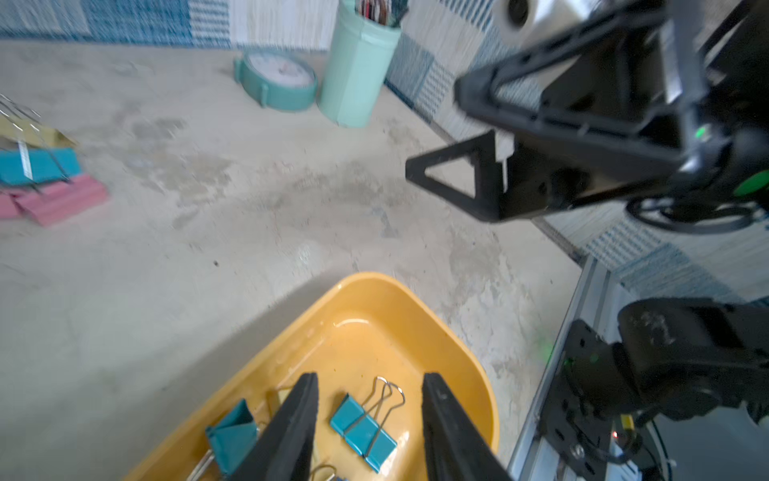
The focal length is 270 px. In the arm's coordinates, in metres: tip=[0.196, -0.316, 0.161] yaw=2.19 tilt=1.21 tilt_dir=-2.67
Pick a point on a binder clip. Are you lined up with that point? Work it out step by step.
Binder clip: pixel (353, 423)
Where the gripper would land, going straight down: (301, 437)
Offset right in the picture ~ 0.037 m
Offset up in the picture ~ 0.009 m
Picture right, in the arm's axes = (cos(yaw), sin(yaw)) = (cos(2.19), sin(2.19)) = (-0.580, 0.814)
Picture up, in the arm's axes = (-sin(yaw), cos(yaw)) = (-0.814, -0.580)
Move = offset right * picture right + offset up * picture up = 0.037 * (-0.580, 0.814) + 0.009 * (-0.814, -0.580) = (-0.029, 0.025) m
New position = tip + move = (0.196, -0.316) + (-0.029, 0.025) = (0.167, -0.291) m
Distance to move = sqrt((-0.029)**2 + 0.025**2) = 0.038 m
Lined up (within 0.02 m)? 0.038 >= 0.02, so no
